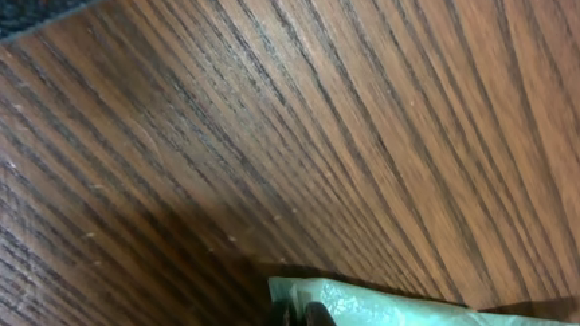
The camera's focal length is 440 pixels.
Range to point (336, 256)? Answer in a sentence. The camera is 107mm from point (336, 256).
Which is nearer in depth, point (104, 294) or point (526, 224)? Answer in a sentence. Point (104, 294) is the nearer one.
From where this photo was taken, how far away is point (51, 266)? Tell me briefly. 85mm, roughly.
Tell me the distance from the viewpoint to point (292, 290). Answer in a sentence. Its depth is about 103mm.
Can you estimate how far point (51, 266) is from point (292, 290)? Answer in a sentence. It comes to 51mm.
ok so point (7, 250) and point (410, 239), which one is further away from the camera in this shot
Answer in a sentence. Point (410, 239) is the more distant one.
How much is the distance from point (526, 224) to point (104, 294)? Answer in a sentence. That's roughly 115mm.
